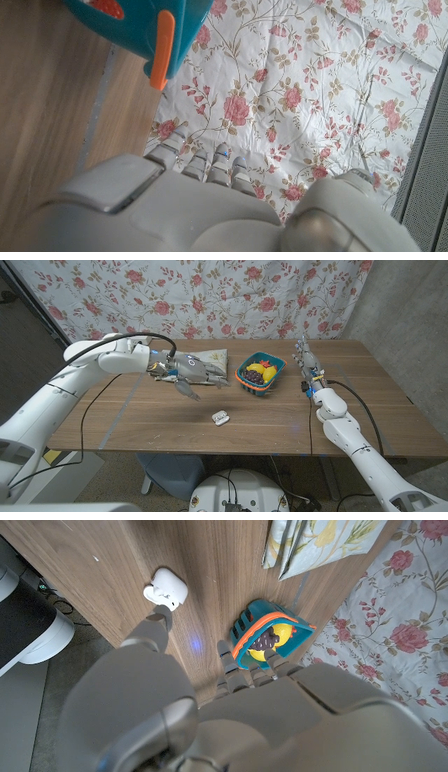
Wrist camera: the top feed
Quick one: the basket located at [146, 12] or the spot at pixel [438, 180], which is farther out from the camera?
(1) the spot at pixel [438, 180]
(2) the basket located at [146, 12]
1
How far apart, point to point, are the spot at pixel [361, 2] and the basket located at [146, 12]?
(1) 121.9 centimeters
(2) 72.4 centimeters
2
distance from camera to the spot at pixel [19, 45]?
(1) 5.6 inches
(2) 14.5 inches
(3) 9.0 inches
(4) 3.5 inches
1
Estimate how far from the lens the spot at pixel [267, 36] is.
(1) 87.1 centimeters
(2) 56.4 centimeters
2
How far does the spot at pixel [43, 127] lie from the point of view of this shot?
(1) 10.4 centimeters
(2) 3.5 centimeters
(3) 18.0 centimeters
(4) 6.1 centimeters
3
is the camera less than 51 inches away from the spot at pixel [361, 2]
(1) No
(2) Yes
2
